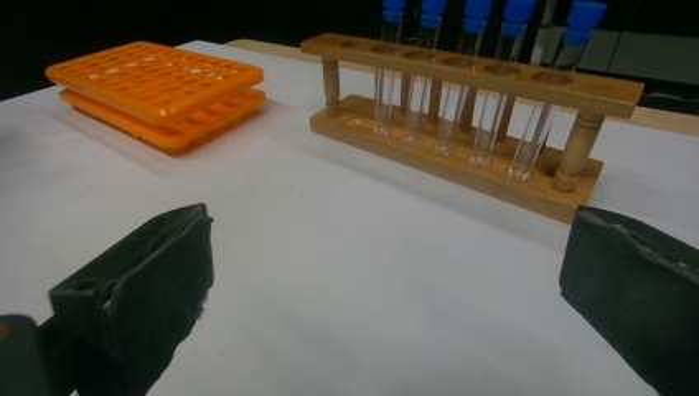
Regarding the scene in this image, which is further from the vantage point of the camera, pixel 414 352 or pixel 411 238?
pixel 411 238

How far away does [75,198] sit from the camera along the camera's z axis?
0.953ft

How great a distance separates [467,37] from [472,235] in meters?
0.130

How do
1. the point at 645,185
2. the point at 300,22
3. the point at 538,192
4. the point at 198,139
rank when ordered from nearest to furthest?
the point at 538,192 < the point at 645,185 < the point at 198,139 < the point at 300,22

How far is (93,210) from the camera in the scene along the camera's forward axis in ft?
0.910

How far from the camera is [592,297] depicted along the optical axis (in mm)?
78

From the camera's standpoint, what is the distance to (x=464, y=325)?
0.184m

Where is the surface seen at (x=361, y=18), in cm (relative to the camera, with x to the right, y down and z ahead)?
(5.6, -76.1, 152.5)

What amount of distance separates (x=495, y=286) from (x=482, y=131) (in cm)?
11.9

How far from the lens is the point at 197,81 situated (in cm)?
35.4

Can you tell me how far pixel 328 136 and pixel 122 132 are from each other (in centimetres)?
22.3

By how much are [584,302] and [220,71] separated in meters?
0.376

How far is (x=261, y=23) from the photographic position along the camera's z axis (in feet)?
5.258

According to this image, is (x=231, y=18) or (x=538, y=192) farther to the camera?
(x=231, y=18)

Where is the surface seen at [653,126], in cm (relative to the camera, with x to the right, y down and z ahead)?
(31.7, -7.4, 36.9)

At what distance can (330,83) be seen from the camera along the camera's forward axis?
32.3cm

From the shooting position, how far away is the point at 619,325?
2.84 inches

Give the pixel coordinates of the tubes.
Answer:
(485,91)
